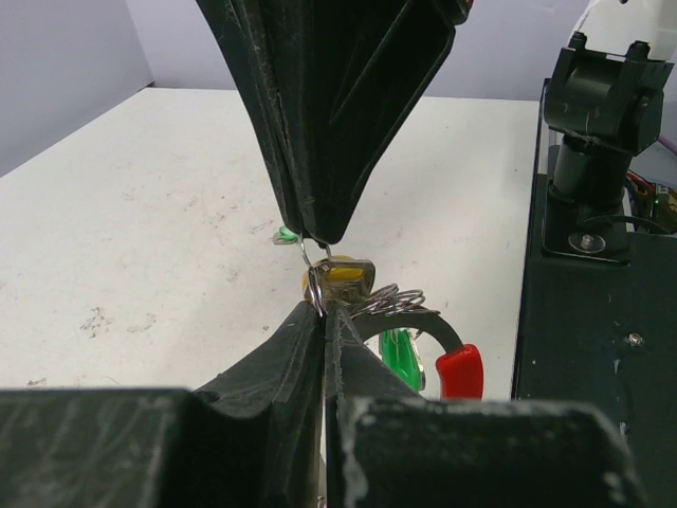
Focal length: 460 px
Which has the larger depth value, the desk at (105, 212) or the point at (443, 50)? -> desk at (105, 212)
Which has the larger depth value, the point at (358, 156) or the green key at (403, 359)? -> green key at (403, 359)
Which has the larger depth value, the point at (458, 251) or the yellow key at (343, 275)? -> point at (458, 251)
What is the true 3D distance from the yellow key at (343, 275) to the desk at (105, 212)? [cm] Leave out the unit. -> 49.5
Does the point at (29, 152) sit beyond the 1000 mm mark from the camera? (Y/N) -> N
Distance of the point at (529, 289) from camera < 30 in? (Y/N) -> Y
